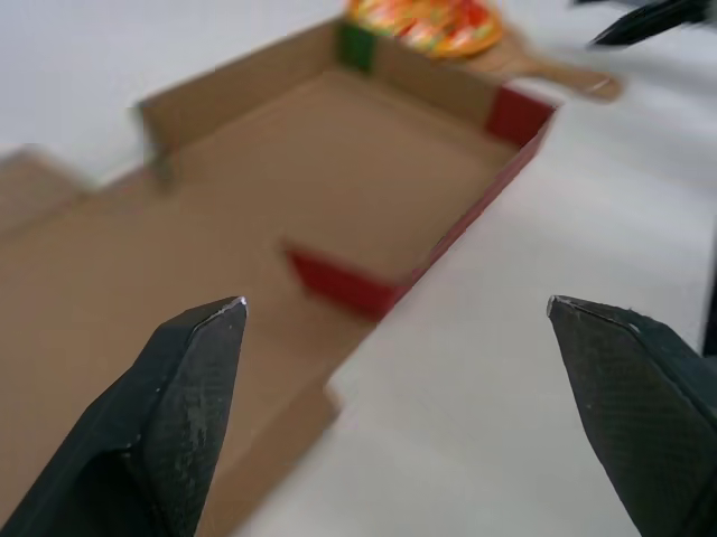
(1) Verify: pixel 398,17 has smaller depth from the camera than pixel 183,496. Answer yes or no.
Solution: No
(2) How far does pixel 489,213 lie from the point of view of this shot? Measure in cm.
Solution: 31.0 centimetres
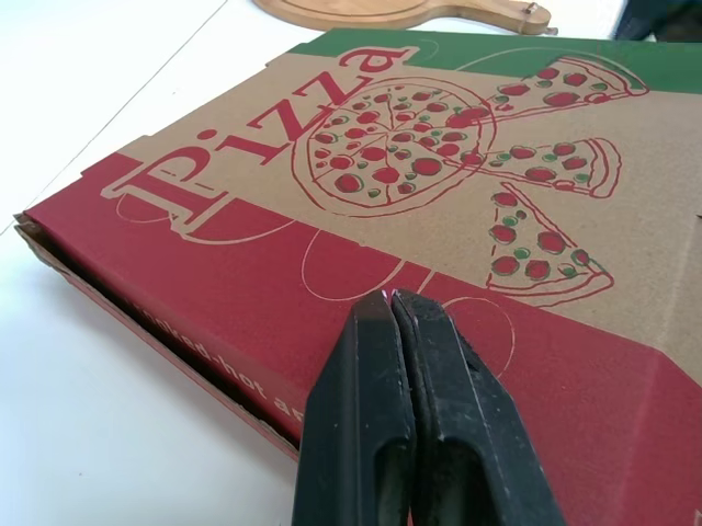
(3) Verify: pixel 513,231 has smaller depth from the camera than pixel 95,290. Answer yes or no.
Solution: Yes
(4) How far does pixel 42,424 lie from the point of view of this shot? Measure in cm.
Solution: 16.5 centimetres
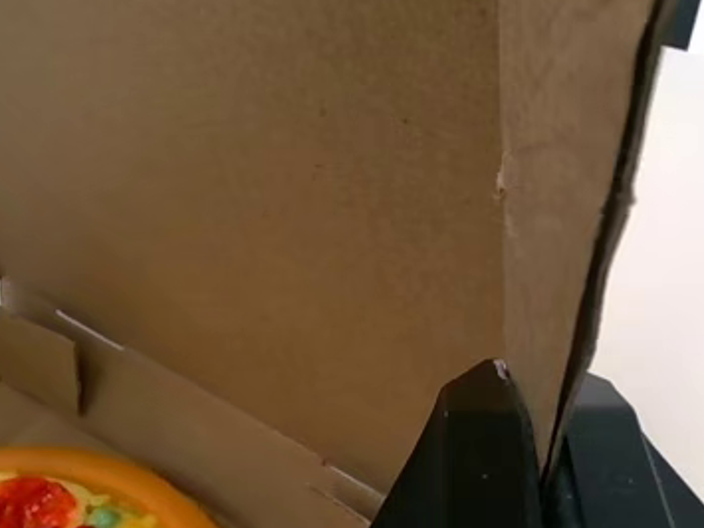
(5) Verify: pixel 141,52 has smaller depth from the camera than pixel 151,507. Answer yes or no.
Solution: Yes
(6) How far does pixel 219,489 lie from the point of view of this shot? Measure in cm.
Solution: 25.5 centimetres
